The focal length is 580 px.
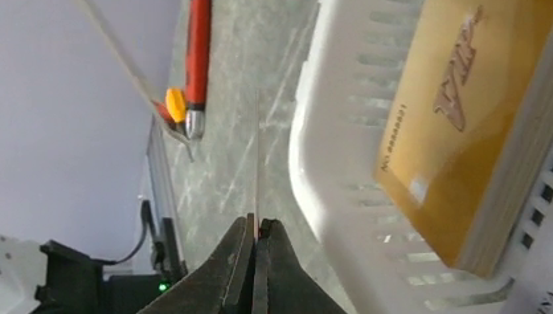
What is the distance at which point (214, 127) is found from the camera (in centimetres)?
48.3

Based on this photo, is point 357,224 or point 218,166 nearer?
point 357,224

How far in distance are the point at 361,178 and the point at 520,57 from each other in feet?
0.26

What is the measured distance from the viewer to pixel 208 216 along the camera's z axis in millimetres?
488

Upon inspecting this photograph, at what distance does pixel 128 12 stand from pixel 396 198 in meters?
0.58

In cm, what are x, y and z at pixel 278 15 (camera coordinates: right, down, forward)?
(0.1, -8.6, 34.9)

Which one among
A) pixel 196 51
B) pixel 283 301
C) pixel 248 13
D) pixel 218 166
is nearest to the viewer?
pixel 283 301

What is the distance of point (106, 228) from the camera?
35.14 inches

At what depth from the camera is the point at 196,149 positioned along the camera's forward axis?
0.55 m

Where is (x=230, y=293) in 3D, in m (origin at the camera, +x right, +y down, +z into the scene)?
(-0.007, 0.022, 0.093)

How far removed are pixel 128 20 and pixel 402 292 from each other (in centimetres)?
62.1

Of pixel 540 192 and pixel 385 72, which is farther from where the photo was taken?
pixel 385 72

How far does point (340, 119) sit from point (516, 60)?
0.236 ft

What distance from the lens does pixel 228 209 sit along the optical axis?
43.5 centimetres

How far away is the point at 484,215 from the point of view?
0.15 m

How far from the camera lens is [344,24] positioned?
187 millimetres

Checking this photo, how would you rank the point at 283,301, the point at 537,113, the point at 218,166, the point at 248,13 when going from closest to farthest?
the point at 283,301 < the point at 537,113 < the point at 248,13 < the point at 218,166

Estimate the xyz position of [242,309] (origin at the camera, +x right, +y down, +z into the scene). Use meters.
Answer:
(-0.005, 0.023, 0.087)

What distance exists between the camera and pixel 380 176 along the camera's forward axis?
0.20 metres

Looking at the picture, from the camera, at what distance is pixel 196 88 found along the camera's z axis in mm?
515

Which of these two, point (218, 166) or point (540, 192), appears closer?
point (540, 192)

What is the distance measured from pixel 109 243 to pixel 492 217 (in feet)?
2.74
